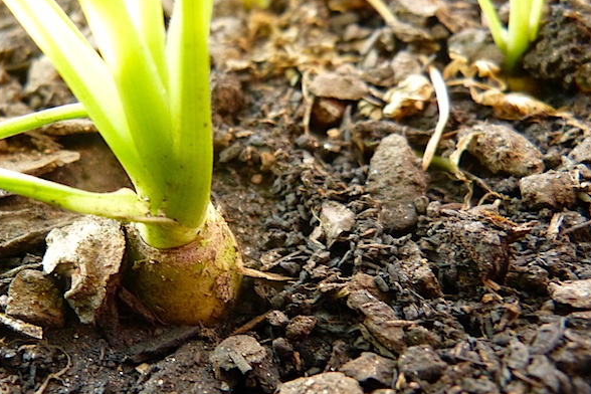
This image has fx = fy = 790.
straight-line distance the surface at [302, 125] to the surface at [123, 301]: 0.06 m
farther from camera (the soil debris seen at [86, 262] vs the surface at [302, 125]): the surface at [302, 125]
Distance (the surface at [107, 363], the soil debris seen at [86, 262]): 0.02 m
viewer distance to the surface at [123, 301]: 0.15 m
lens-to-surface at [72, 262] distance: 0.15 m
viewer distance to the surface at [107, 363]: 0.15 m
